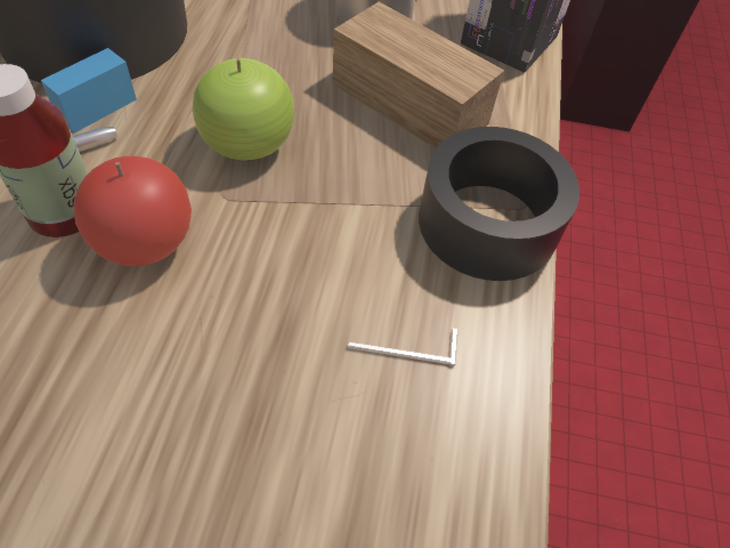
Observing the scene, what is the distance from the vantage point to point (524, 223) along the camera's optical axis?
411mm

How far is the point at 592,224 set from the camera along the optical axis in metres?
1.685

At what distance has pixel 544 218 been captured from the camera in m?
0.415

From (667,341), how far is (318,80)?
1244 mm

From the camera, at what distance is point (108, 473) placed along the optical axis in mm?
351

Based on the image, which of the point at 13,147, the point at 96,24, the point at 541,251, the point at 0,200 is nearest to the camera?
the point at 13,147

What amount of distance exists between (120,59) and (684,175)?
5.677 ft

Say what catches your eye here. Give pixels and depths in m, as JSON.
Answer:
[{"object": "block", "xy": [90, 89], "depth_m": 0.488}, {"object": "hex key", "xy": [414, 355], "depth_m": 0.401}]

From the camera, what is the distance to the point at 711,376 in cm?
144.1

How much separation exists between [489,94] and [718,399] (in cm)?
121.8

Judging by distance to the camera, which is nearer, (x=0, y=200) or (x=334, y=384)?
(x=334, y=384)

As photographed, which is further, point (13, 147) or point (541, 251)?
point (541, 251)

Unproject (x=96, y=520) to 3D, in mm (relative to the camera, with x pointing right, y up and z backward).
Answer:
(-143, -131, -336)

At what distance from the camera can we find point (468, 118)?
0.491 metres

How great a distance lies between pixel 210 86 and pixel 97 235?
0.135 meters

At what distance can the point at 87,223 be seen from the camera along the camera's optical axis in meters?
0.387

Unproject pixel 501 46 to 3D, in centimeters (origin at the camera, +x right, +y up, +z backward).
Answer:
(12.4, 20.8, -57.5)

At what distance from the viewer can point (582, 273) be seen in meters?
1.588
